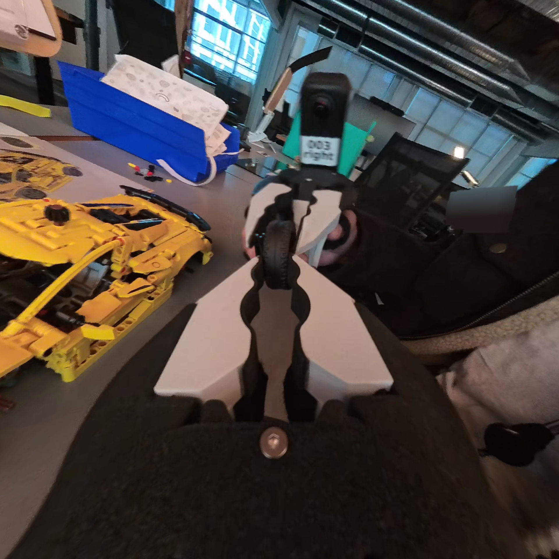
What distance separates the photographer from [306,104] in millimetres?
216

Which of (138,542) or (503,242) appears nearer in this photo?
(138,542)

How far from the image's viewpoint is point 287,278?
134 mm

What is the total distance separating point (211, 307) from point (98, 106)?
57.3cm

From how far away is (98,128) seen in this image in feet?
1.518

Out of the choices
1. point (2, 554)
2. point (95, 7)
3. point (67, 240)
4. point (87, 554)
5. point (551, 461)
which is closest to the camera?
point (87, 554)

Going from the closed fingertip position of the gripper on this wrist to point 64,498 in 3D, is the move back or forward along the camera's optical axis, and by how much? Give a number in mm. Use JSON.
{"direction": "back", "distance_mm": 108}

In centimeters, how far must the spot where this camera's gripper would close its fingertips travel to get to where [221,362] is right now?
9.2

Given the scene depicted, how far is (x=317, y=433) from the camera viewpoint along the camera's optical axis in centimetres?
5.1

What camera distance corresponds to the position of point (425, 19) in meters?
3.709

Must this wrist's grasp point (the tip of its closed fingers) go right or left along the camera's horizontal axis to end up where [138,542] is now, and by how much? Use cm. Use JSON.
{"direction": "left", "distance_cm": 2.3}

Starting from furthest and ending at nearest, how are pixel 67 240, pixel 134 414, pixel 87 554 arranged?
pixel 67 240 > pixel 134 414 > pixel 87 554

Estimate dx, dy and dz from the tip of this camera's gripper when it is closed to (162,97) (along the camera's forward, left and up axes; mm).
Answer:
(359, 255, 383)

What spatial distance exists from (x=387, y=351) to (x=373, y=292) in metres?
0.279

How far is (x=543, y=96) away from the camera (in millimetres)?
3971

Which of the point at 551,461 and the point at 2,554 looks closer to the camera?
the point at 2,554

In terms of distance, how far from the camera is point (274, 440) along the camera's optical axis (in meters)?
0.052

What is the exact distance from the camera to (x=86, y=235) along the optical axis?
16.1cm

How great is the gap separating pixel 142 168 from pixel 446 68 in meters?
6.522

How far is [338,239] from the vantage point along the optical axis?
0.813ft

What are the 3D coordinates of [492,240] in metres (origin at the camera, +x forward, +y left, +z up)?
(0.274, -0.249, 0.045)

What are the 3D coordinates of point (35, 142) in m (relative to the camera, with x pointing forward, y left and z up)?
(0.362, 0.377, 0.212)

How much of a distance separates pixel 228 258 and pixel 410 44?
21.052 feet

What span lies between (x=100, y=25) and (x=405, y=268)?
508.9 cm

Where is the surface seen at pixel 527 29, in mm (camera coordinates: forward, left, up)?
(3381, -3582, 3599)

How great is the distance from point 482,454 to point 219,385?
0.965ft

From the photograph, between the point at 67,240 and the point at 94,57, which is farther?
the point at 94,57
